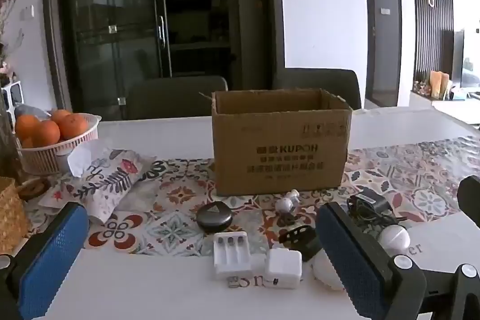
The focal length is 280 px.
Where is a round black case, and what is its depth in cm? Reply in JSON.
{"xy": [214, 217], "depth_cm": 38.7}
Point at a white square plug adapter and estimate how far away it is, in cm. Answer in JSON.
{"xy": [283, 268], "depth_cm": 27.7}
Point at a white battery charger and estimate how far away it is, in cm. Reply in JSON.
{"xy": [231, 255], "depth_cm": 33.7}
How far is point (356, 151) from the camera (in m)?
0.58
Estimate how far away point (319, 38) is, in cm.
155.5
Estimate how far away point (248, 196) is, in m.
0.47
